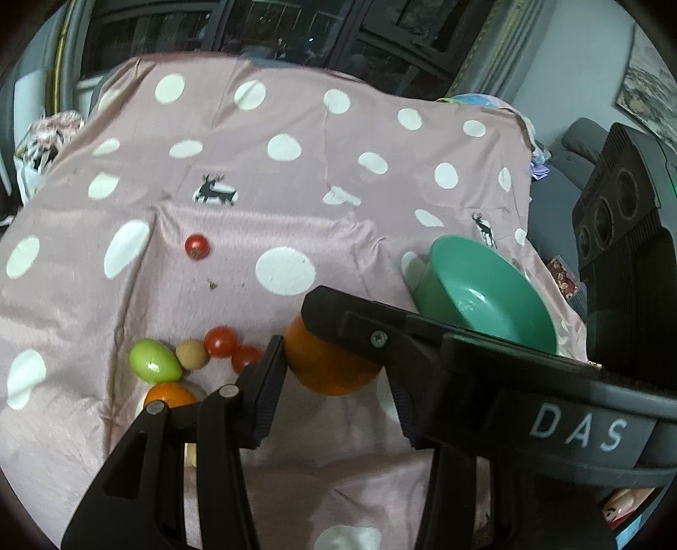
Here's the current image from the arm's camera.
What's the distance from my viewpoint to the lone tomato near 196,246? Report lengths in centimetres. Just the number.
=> 24.0
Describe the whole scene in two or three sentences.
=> A black gripper is working over a surface covered with a spotted cloth, with a round fruit between its jaws. Several other small fruits lie on the cloth, and a bowl sits to the right. Dark windows, curtains and part of a sofa are visible in the background.
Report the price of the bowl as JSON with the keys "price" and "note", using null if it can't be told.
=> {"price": null, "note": "The price of the bowl can't be told from the photo."}
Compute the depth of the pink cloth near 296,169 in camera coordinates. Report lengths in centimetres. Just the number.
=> 43.7
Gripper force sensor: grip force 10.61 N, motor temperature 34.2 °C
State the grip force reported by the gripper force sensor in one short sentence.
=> The grip force is 10.61 N.
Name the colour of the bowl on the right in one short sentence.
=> The bowl is green.
